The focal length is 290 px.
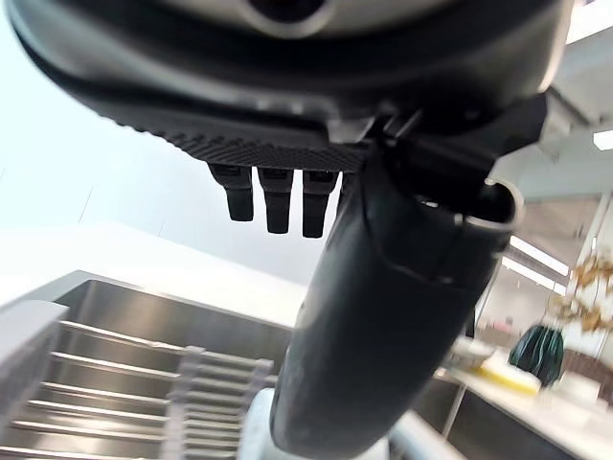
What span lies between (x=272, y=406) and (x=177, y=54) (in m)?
0.11

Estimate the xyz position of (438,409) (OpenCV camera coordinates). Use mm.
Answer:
(215, 304, 521)

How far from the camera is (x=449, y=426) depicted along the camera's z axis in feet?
1.78

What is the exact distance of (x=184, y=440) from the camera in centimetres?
28.7

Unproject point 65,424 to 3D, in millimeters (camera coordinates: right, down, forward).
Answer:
(-220, 160, 250)

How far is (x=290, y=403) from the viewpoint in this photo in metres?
0.09

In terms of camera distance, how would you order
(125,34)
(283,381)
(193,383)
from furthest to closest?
(193,383)
(283,381)
(125,34)

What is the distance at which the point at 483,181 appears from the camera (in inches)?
2.39

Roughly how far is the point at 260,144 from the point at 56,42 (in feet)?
0.12

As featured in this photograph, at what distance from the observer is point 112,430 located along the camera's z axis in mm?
265

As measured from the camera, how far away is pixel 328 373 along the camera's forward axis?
0.241 feet

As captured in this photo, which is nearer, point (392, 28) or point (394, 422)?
point (392, 28)

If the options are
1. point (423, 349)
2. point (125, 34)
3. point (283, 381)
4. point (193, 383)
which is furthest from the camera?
point (193, 383)

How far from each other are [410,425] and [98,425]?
11.96 inches

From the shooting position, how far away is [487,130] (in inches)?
2.17

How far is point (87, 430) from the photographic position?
255 millimetres

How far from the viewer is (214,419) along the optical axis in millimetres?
312

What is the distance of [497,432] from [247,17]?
687 millimetres

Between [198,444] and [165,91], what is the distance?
346mm

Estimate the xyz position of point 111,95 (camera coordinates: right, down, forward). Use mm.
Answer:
(-36, -25, 51)

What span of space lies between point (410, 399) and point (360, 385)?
13 millimetres

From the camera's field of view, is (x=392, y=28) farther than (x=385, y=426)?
No

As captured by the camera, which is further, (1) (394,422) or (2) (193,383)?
(2) (193,383)
